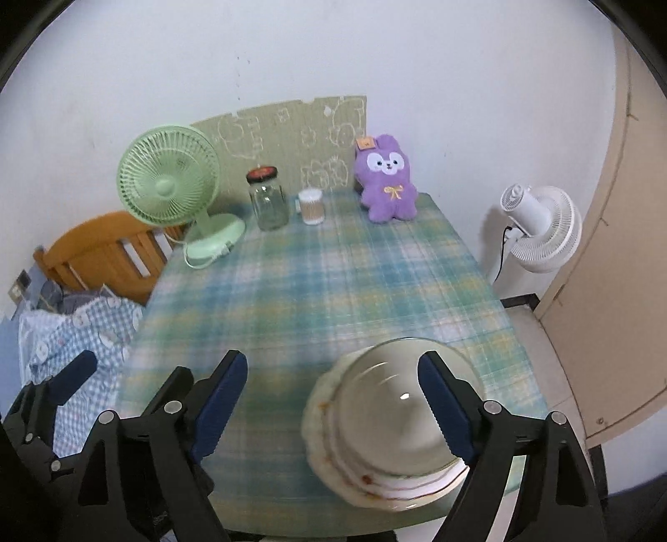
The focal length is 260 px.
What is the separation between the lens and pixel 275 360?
1.183ft

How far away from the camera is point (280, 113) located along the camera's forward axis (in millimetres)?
505

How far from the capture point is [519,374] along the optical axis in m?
0.298

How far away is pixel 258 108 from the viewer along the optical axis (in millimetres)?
487

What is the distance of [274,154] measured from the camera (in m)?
0.583

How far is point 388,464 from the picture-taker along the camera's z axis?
0.495ft

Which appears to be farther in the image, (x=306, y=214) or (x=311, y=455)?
(x=306, y=214)

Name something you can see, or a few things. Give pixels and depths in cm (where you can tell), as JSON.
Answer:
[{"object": "plaid tablecloth", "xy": [325, 284], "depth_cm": 45.8}, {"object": "white floor fan", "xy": [538, 229], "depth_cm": 55.3}, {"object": "pale bowl", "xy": [388, 413], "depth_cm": 18.4}, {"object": "green desk fan", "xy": [175, 196], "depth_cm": 38.9}, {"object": "glass jar", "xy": [269, 200]}, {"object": "mug", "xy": [312, 207], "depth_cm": 55.8}]

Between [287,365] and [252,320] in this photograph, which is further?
[252,320]

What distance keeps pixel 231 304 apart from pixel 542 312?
1.522 meters

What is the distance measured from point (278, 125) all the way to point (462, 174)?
539 mm

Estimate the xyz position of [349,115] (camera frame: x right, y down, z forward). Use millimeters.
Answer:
(42, -413, 523)

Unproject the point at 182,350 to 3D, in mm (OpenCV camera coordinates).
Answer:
(-256, 109, 378)

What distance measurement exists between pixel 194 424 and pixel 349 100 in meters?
0.653

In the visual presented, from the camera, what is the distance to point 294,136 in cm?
55.5

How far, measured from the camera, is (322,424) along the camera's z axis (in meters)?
0.253

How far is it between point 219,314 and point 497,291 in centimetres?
125.3

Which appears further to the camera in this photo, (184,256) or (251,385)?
(184,256)
